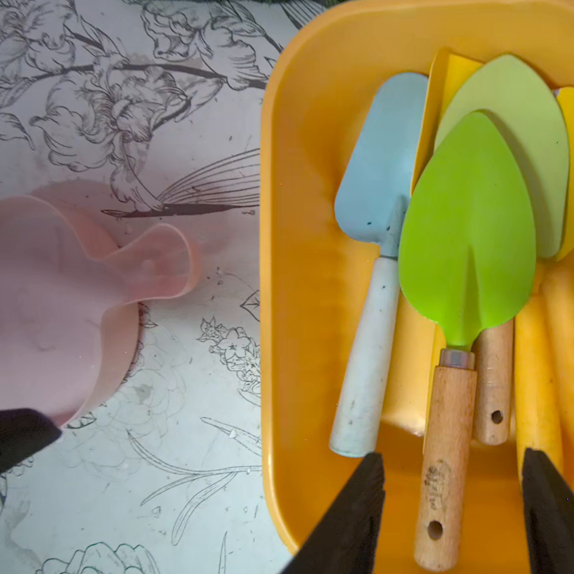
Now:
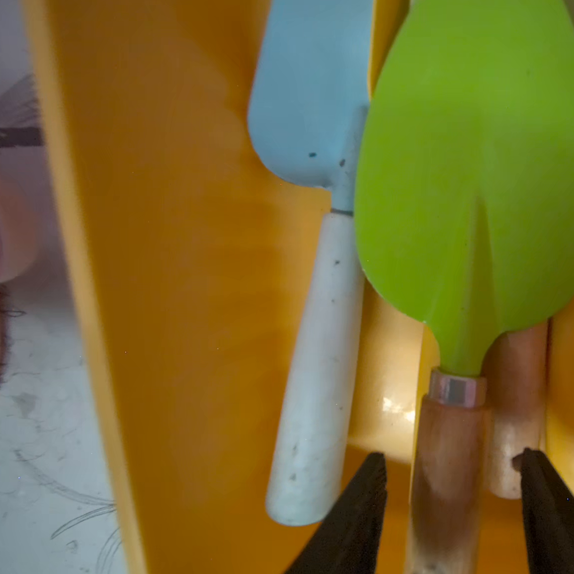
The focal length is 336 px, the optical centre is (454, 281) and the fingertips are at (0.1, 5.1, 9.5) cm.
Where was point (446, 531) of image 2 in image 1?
[449, 439]
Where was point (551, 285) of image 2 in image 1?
[508, 296]
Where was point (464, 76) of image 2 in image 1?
[460, 188]
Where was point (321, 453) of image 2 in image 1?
[369, 408]
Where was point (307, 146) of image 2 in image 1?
[367, 218]
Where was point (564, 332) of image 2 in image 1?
[523, 333]
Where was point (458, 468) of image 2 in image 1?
[457, 402]
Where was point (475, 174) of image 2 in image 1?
[468, 234]
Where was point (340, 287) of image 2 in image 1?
[385, 302]
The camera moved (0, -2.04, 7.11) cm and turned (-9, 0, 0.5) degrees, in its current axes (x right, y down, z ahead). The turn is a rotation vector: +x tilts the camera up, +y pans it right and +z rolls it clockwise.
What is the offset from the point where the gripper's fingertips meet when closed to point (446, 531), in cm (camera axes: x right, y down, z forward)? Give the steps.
Same point in image 1: (449, 439)
Lens distortion: small
With the camera's turn undone = (449, 439) rotated by (9, 0, -0.5) degrees = (450, 379)
Disparity in y = 379 − 531 = -152 px
Pixels from centre = 379 − 281 = 98 px
Depth = (focal length × move down − pixels from centre × move ahead) / disparity = (336 × (-2.04) − 98 × 7.11) / (-152) = (-685.44 − 696.78) / (-152) = -1382.22 / (-152) = 9.1 cm
Right of the camera ≈ -0.2 cm
Down from the camera ≈ 6.3 cm
Offset = (right, down, depth) − fingertips = (-0.2, 6.3, 9.1) − (0.1, 5.1, 9.5) = (-0.3, 1.2, -0.4) cm
Between the fingers? yes
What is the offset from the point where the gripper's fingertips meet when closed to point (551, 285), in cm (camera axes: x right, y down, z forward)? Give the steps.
Same point in image 1: (508, 296)
Lens distortion: small
With the camera's turn undone = (508, 296) rotated by (9, 0, -0.5) degrees = (508, 243)
Disparity in x = 508 − 551 = -43 px
Pixels from centre = 508 − 454 = 54 px
Depth = (focal length × move right − pixels from centre × move ahead) / disparity = (336 × 0 − 54 × 7.11) / (-43) = (0 − 383.94) / (-43) = -383.94 / (-43) = 8.9 cm
Right of the camera = (x − centre x) × depth / focal length = (551 − 454) × 8.9 / 336 = 2.6 cm
Down from the camera = (y − centre y) × depth / focal length = (285 − 281) × 8.9 / 336 = 0.1 cm
Offset = (right, down, depth) − fingertips = (2.6, 0.1, 8.9) − (0.1, 5.1, 9.5) = (2.5, -5.0, -0.6) cm
Between the fingers? no
